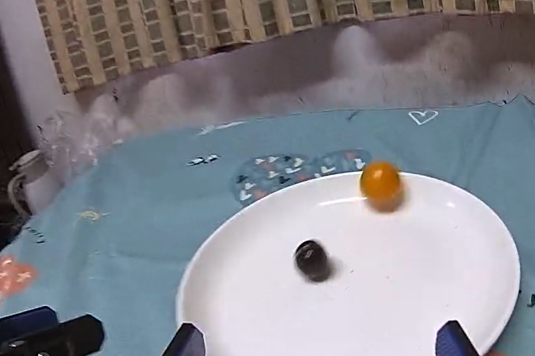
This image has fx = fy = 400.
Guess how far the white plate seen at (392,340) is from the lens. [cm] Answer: 26.5 centimetres
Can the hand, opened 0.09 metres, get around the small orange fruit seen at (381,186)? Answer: yes
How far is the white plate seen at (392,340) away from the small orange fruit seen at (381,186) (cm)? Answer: 14.8 centimetres
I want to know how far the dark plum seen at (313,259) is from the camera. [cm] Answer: 31.6 centimetres
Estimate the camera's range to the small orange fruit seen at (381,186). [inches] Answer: 14.1 inches
